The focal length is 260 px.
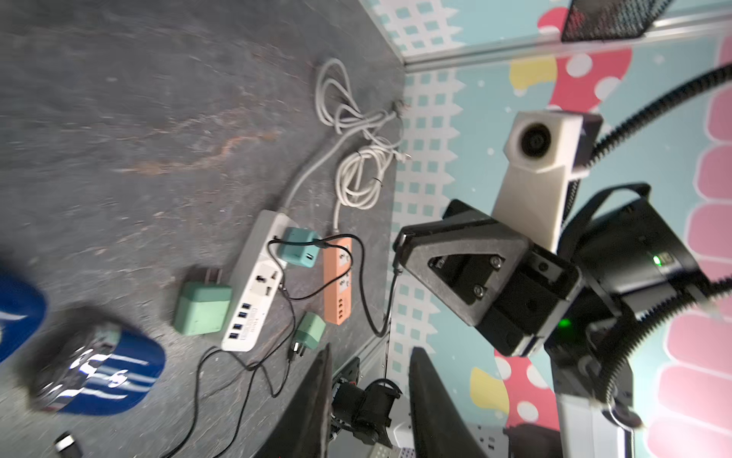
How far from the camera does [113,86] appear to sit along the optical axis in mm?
199

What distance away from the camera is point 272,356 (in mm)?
382

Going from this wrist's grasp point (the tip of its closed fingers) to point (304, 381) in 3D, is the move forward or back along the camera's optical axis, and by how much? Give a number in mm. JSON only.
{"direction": "back", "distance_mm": 17}

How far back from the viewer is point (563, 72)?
0.604 meters

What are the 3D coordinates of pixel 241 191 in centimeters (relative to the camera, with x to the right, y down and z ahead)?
(-15.4, -3.5, 30.8)

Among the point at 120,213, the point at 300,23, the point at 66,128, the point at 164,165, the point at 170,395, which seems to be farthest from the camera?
the point at 300,23

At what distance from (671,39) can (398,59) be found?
562 millimetres

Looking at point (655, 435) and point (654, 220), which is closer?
point (654, 220)

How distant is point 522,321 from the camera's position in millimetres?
169

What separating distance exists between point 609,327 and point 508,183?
0.489ft

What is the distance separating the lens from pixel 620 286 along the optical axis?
19.7cm

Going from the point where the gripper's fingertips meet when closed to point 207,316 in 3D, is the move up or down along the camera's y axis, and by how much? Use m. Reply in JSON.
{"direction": "down", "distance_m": 0.039}

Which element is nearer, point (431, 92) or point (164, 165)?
point (164, 165)

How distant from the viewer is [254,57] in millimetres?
303

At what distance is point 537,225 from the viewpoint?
17.6 cm

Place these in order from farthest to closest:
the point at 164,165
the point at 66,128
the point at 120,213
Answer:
the point at 164,165 → the point at 120,213 → the point at 66,128

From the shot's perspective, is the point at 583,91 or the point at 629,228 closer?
the point at 629,228

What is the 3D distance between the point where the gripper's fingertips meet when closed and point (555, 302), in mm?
130

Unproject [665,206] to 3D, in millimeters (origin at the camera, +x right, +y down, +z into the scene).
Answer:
(613, -31, 528)

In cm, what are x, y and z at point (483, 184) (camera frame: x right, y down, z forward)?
(30.9, -9.7, 69.0)

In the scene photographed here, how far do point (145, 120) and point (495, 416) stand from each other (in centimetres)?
91.8

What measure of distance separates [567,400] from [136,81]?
1.509 feet

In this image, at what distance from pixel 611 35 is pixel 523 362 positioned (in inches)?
25.75

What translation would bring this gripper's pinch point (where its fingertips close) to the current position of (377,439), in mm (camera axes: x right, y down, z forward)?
(15, 327, 379)

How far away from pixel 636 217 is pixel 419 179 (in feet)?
1.929

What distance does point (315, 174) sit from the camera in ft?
1.391

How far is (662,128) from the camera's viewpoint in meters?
0.529
